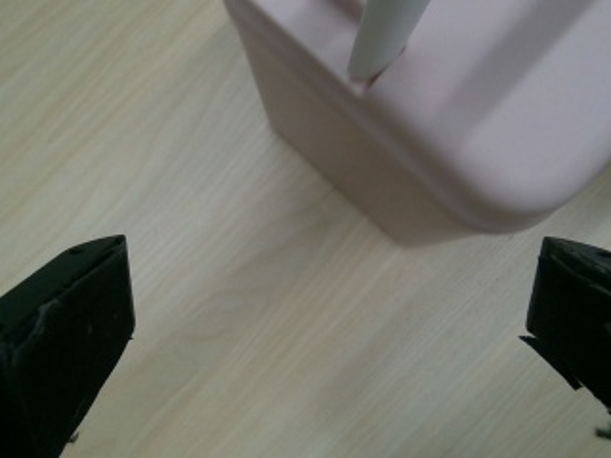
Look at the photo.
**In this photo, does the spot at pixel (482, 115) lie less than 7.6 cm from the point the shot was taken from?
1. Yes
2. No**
2

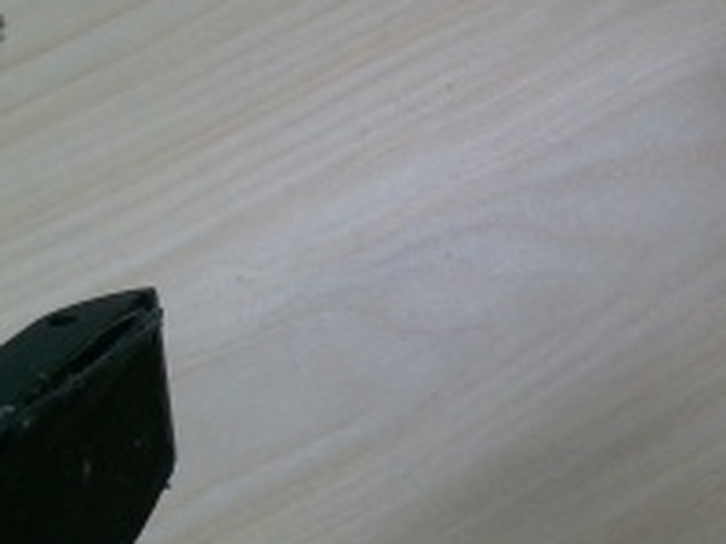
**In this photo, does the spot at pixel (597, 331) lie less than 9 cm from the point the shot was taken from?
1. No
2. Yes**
1

